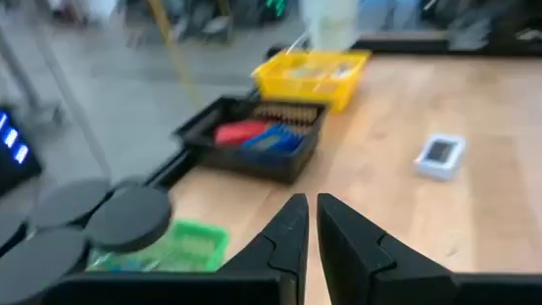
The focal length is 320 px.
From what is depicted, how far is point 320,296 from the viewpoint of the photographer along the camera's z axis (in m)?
0.23

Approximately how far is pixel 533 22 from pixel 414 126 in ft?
1.25

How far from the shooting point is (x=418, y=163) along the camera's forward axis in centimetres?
32.4

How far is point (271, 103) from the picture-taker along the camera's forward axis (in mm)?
401

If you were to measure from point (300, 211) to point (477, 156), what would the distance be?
1.095 ft

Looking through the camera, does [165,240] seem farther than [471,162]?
No

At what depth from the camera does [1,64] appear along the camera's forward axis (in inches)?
106.47

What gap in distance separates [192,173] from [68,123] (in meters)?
2.59

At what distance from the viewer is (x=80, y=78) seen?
329.6 centimetres

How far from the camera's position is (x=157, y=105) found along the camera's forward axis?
2.48 m

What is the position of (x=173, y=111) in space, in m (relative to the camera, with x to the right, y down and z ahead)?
(-0.714, -0.304, 2.361)

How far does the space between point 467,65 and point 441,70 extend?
5.2 cm

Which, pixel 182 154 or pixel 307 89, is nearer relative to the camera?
pixel 182 154

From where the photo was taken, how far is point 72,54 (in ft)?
13.21

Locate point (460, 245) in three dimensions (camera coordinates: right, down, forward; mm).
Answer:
(152, 75, 250)

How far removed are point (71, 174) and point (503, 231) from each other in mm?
2113

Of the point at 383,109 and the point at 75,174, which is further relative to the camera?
the point at 75,174

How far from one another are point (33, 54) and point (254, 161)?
199.25 inches

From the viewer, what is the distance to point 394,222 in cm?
28.1

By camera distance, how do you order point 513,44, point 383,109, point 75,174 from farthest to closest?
point 75,174, point 513,44, point 383,109

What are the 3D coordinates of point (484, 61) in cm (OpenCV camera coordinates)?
(38.4, -16.4, 55.3)

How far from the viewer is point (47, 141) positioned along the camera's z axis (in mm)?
2264

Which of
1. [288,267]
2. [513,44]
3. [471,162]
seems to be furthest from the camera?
[513,44]
